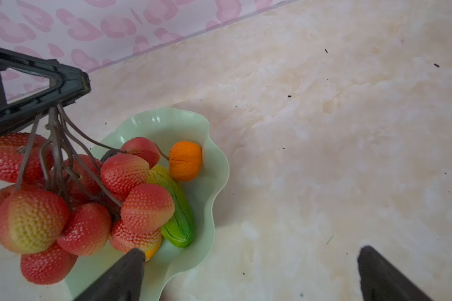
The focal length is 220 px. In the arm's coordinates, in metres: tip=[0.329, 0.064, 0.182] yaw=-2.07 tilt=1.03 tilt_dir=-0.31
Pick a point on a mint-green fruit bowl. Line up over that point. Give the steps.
Mint-green fruit bowl: pixel (219, 174)
Spot straight below the gripper: (295, 266)
Gap right in the picture ≈ -0.073 m
Gap up in the picture ≈ 0.088 m
Picture right, in the arm's axes = (cos(yaw), sin(yaw)) = (cos(-2.07), sin(-2.07)) = (-0.479, -0.878)
Picture up, in the arm's axes = (-sin(yaw), cos(yaw)) = (0.878, -0.479)
Move = gap right · picture right + gap up · picture up = -0.073 · (-0.479, -0.878) + 0.088 · (0.878, -0.479) = (0.112, 0.022) m
New position = tip + move = (0.329, 0.064) + (0.112, 0.022) = (0.441, 0.086) m
Distance to move = √(0.112² + 0.022²) = 0.114 m
Lined up to begin with (within 0.02 m)? 0.114 ≥ 0.02, so no
